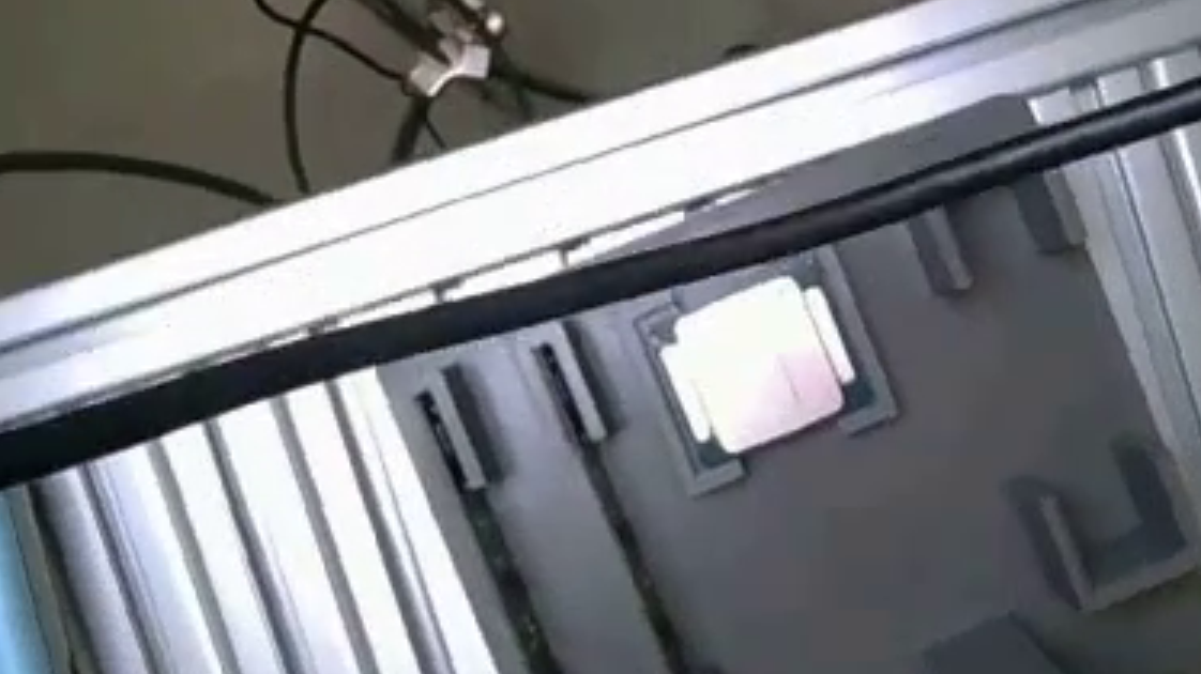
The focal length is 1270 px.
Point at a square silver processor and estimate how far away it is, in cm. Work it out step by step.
Position in the image: (759, 367)
Edge pixels: (677, 396), (839, 334)
Size in the image = √((839 − 677)² + (396 − 334)²) = 173 px
Real size ≈ 4.9 cm
Depth = focal length × real size / size in the image = 1270 × 4.9 / 173 = 36.0 cm
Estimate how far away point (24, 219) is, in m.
1.228
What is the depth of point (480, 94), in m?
0.916
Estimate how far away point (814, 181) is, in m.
0.373
